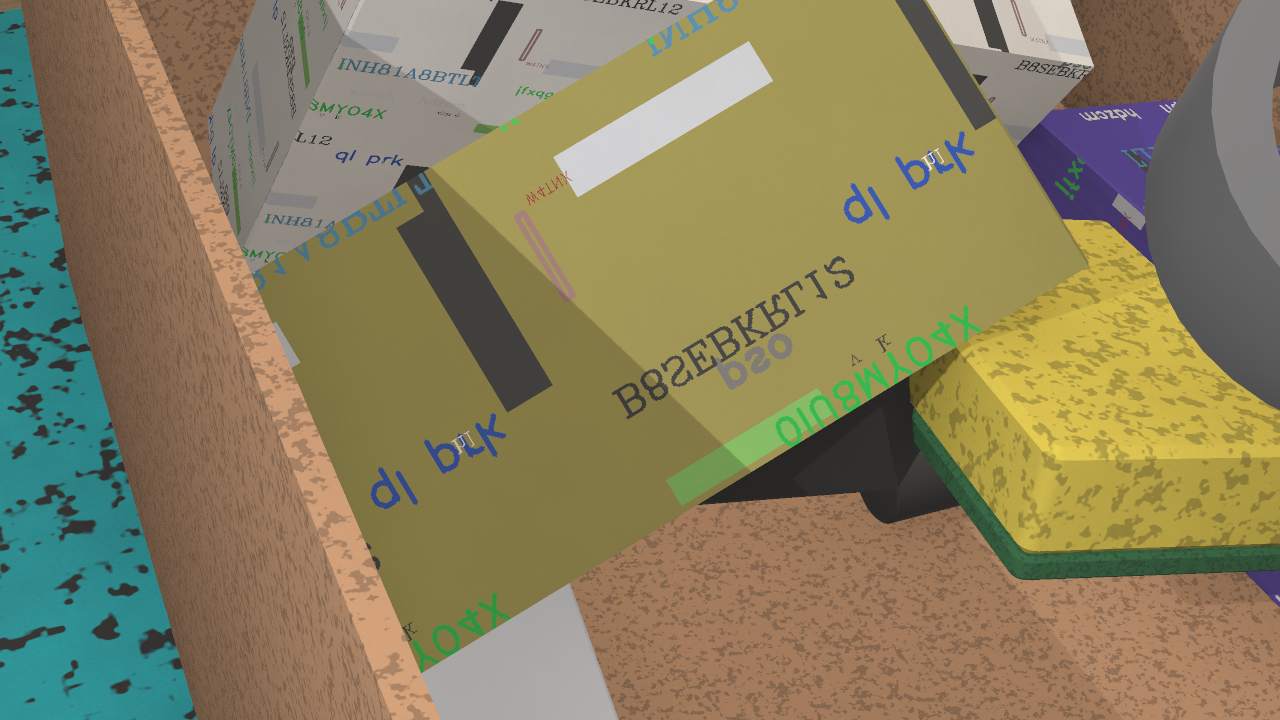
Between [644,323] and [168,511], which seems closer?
[644,323]

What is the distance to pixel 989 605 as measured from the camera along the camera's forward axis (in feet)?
1.738

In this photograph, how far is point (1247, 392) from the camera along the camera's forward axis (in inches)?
16.17

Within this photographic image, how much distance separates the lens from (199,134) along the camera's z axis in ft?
2.085

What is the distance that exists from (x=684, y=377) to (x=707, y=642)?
134 mm

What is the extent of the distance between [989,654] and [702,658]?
0.079 metres

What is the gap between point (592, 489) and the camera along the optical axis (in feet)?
1.312

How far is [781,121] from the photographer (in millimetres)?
406

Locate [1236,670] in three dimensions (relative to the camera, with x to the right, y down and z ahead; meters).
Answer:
(0.162, 0.084, 0.512)

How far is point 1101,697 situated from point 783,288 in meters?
0.171

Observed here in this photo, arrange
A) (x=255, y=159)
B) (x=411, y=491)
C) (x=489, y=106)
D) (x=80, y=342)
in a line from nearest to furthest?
(x=411, y=491) → (x=489, y=106) → (x=255, y=159) → (x=80, y=342)

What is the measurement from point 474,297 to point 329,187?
11.5 centimetres

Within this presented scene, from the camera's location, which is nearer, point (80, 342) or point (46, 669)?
point (46, 669)

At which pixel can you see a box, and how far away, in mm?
(652, 293), 403 mm

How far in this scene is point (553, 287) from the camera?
15.85 inches

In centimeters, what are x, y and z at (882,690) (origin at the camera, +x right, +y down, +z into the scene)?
(6.5, 8.8, 50.2)

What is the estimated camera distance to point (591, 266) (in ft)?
1.322

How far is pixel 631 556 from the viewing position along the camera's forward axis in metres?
0.541
